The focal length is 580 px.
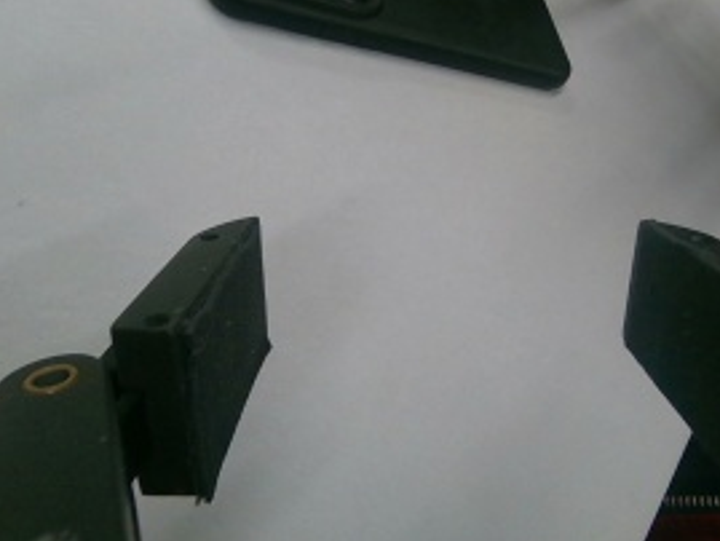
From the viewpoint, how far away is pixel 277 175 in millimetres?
181

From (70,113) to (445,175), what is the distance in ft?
0.40

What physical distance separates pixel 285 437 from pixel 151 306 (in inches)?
3.39

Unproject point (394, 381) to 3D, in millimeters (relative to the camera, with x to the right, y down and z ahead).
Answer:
(10, 32, 167)

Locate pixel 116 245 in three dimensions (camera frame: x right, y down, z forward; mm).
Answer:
(-63, -7, 152)

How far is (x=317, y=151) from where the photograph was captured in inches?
7.52

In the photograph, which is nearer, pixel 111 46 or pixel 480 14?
pixel 111 46

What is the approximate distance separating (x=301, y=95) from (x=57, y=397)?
15.4 cm

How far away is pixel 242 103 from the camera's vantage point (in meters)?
0.19

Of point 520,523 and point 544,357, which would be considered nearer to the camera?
point 520,523

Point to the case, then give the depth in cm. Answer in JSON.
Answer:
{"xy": [392, 1], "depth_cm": 22.7}

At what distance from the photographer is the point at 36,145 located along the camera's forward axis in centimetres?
15.4

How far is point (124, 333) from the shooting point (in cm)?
6.6

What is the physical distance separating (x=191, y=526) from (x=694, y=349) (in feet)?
0.36

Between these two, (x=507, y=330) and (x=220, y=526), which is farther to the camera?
(x=507, y=330)

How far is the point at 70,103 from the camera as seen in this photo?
0.16 metres

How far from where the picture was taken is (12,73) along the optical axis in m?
0.16

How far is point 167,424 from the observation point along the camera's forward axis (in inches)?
2.72
